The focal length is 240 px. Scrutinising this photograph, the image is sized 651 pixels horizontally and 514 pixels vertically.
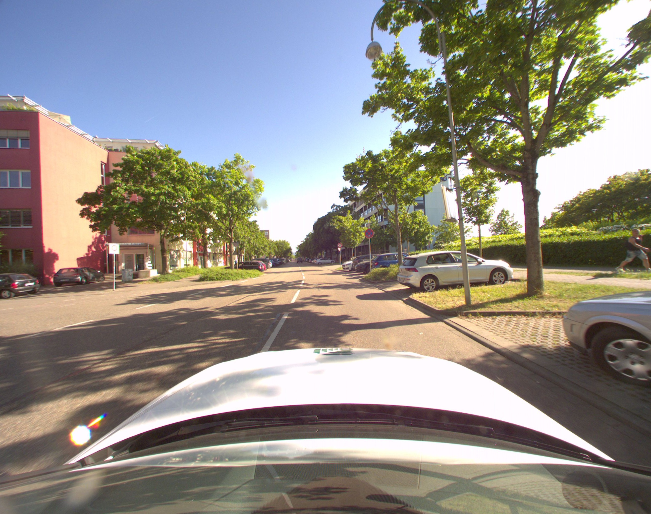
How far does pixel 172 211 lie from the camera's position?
17967 mm

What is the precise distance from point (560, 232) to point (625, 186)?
403 inches

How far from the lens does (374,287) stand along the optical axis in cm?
1182

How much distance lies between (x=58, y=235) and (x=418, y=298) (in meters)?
31.7

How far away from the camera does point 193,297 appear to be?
35.3 ft

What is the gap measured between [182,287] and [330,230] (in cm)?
4148

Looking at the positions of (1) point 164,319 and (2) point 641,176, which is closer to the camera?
(1) point 164,319

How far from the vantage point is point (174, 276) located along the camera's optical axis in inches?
824

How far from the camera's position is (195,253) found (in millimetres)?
37602

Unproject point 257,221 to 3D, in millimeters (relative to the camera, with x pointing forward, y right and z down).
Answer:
(50141, -14934, -6964)

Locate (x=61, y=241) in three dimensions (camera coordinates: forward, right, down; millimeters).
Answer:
(22763, -25121, -1331)

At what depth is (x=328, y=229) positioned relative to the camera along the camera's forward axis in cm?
5041

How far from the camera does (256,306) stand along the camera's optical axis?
7.81 m

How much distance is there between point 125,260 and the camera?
1101 inches

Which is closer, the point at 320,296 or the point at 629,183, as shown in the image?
the point at 320,296

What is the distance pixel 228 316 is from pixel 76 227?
1150 inches

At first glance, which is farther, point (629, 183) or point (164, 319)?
point (629, 183)

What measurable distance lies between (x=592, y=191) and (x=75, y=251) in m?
52.0

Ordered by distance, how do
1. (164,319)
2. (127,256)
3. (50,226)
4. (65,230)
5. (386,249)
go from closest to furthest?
(164,319) → (50,226) → (65,230) → (127,256) → (386,249)

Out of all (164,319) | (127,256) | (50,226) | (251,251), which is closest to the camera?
(164,319)

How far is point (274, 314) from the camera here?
6657mm

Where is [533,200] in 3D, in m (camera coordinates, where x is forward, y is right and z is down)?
(6.56, 5.47, -1.47)

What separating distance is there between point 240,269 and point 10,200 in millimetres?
19896
